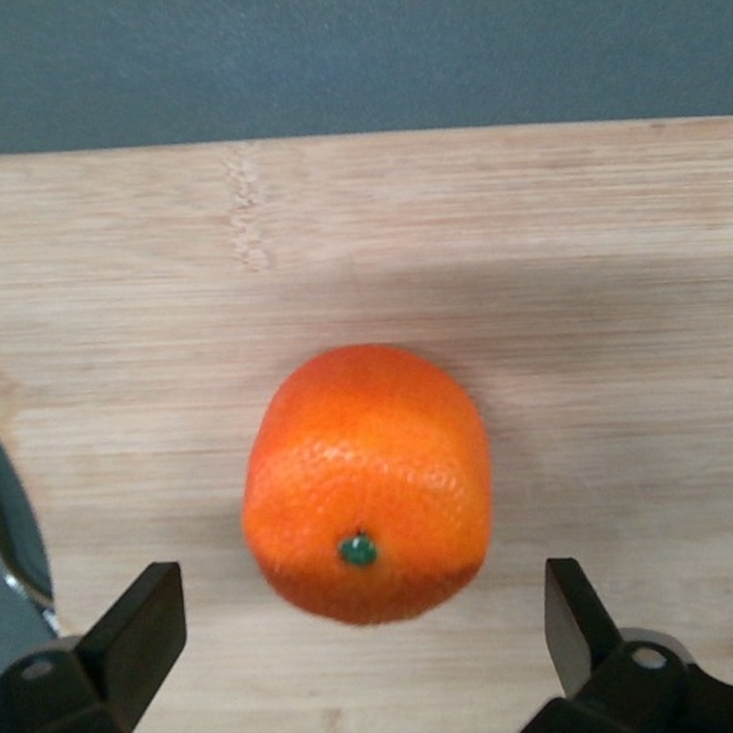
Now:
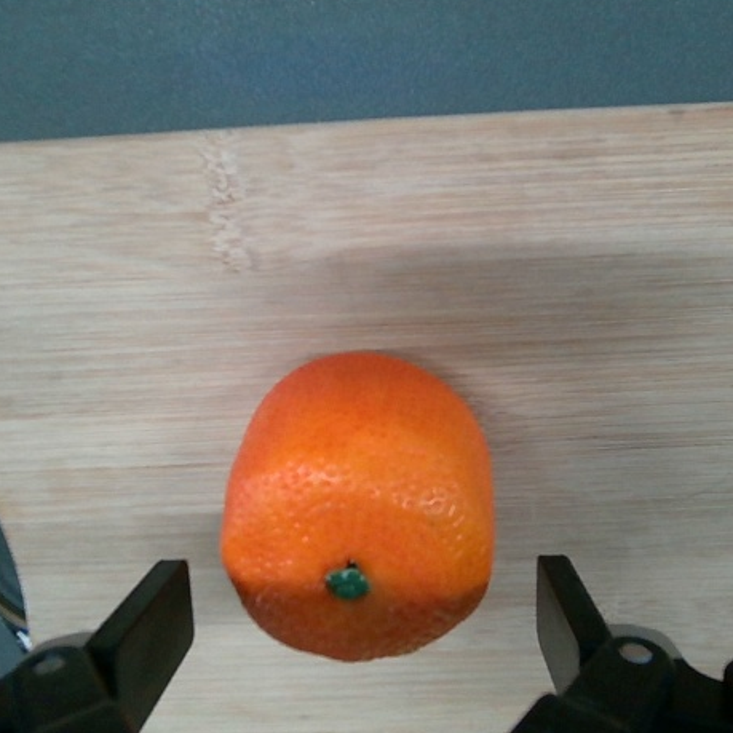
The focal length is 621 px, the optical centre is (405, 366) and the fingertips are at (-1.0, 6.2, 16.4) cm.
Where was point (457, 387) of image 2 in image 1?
[458, 378]
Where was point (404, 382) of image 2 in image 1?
[410, 370]
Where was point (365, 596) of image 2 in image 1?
[374, 562]
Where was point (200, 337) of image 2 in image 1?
[221, 331]
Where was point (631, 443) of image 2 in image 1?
[619, 431]
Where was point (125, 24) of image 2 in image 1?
[155, 46]
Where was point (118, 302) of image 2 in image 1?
[146, 299]
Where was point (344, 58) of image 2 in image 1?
[354, 76]
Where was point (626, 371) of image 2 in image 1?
[614, 363]
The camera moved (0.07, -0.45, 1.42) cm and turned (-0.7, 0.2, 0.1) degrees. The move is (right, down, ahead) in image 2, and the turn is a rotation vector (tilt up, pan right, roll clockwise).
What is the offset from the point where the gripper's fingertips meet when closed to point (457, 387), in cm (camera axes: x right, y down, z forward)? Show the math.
In image 1: (458, 378)
Lens distortion: small
Without the rotation = (458, 378) rotated by (0.7, -0.2, -0.1) degrees = (456, 370)
Parallax in y = 370 − 387 = -17 px
Pixels from centre = 370 − 366 = 4 px
Depth = (focal length × move down − pixels from centre × move ahead) ÷ parallax = (621 × (-0.45) − 4 × 1.42) ÷ (-17) = (-279.45 − 5.68) ÷ (-17) = -285.13 ÷ (-17) = 16.8 cm
Right of the camera = (x − centre x) × depth ÷ focal length = (457 − 405) × 16.8 ÷ 621 = 1.4 cm
Down from the camera = (y − centre y) × depth ÷ focal length = (387 − 366) × 16.8 ÷ 621 = 0.6 cm
From the fingertips = (right, down, depth) − fingertips = (1.4, 0.6, 16.8) − (-1.0, 6.2, 16.4) = (2.4, -5.6, 0.4) cm
Between the fingers? no
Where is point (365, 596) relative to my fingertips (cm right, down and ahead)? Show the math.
In image 1: (374, 562)
Lens distortion: small
Without the rotation = (374, 562) rotated by (0.7, -0.2, -0.1) degrees = (372, 554)
Parallax in y = 554 − 596 = -42 px
Pixels from centre = 554 − 366 = 188 px
Depth = (focal length × move down − pixels from centre × move ahead) ÷ parallax = (621 × (-0.45) − 188 × 1.42) ÷ (-42) = (-279.45 − 266.96) ÷ (-42) = -546.41 ÷ (-42) = 13.0 cm
Right of the camera = (x − centre x) × depth ÷ focal length = (365 − 405) × 13.0 ÷ 621 = -0.8 cm
Down from the camera = (y − centre y) × depth ÷ focal length = (596 − 366) × 13.0 ÷ 621 = 4.8 cm
From the fingertips = (right, down, depth) − fingertips = (-0.8, 4.8, 13.0) − (-1.0, 6.2, 16.4) = (0.2, -1.4, -3.4) cm
Between the fingers? maybe
